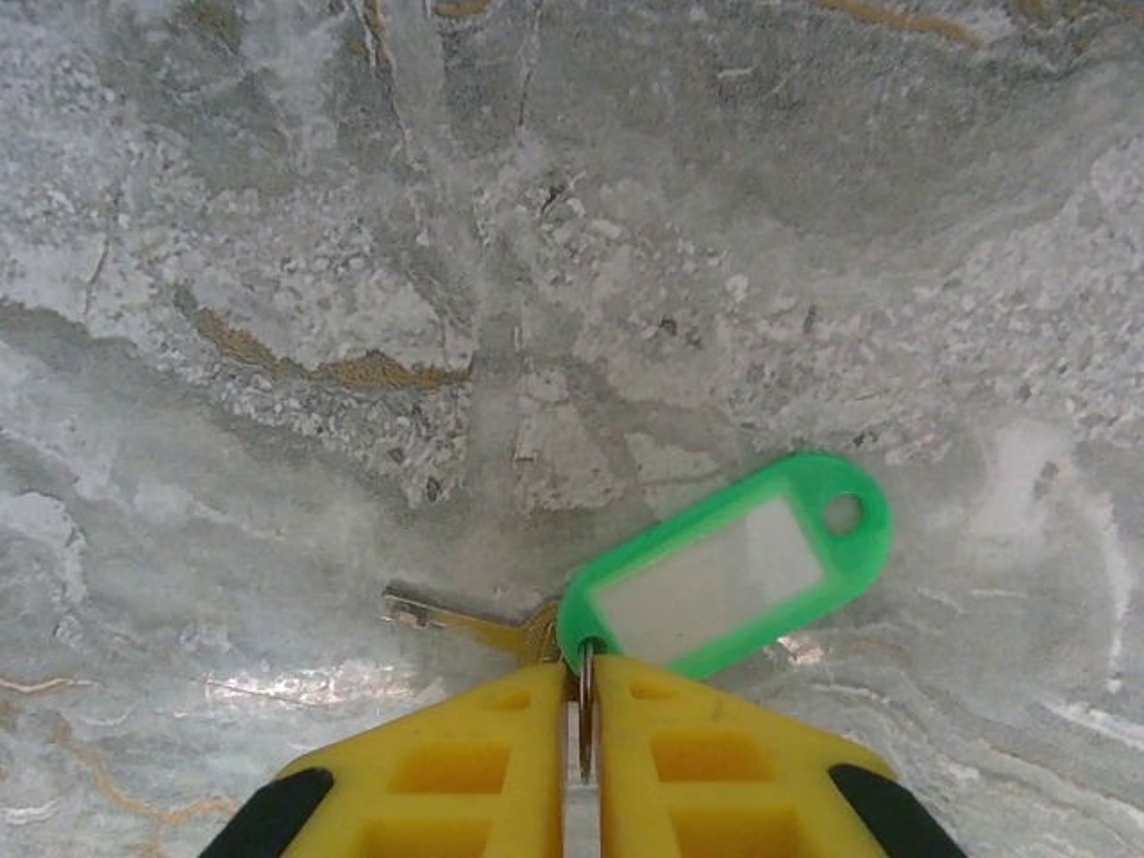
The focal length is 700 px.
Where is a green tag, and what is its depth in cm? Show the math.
Location: (724, 569)
Edge pixels: (689, 508), (761, 646)
Size in pixels = √((761 - 689)² + (646 - 508)²) = 156 px
Physical size ≈ 2.3 cm
Distance = focal length · physical size / size in pixels = 700 · 2.3 / 156 = 10.3 cm
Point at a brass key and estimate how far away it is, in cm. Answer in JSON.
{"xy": [469, 622], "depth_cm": 10.0}
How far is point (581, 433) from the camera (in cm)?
9.5
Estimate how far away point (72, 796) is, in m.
0.107
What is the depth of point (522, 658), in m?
0.101
